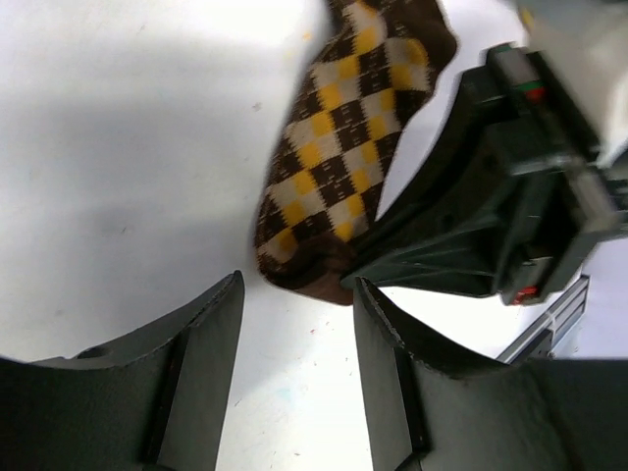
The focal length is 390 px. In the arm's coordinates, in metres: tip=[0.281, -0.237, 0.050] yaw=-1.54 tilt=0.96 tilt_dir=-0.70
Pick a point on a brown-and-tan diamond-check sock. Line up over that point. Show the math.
Brown-and-tan diamond-check sock: at (374, 76)
Going straight down, the gripper lands at: (239, 260)
Error right in the image ~ 0.071 m
Error up in the image ~ 0.088 m
Image right, in the arm's axes = (cos(yaw), sin(yaw)) = (cos(-1.54), sin(-1.54)) = (0.031, -1.000)
Image up, in the arm's axes = (-sin(yaw), cos(yaw)) = (1.000, 0.031)
Move = error right * image right + error up * image up = 0.071 * (0.031, -1.000) + 0.088 * (1.000, 0.031) = (0.090, -0.068) m
Goal = tip + move = (0.281, -0.237) + (0.090, -0.068) = (0.371, -0.305) m
Distance to move = sqrt(0.090**2 + (-0.068)**2) = 0.113 m
Lined up to begin with (within 0.02 m)? 0.113 >= 0.02, so no
